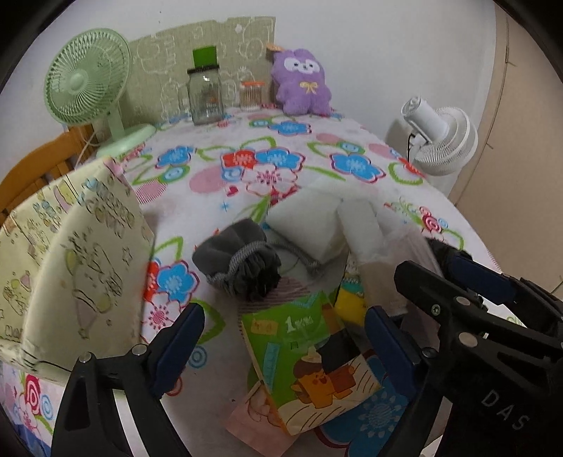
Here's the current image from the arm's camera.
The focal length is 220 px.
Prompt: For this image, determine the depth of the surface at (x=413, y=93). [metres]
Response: 0.548

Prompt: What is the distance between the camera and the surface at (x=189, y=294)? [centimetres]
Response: 15.4

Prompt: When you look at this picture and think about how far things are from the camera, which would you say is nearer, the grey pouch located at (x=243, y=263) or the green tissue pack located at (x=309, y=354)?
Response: green tissue pack

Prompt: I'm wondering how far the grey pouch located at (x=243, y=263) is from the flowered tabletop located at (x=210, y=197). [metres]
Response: 0.133

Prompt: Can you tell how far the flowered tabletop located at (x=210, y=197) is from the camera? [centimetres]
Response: 23.0

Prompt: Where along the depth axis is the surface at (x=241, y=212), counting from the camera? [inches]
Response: 8.4

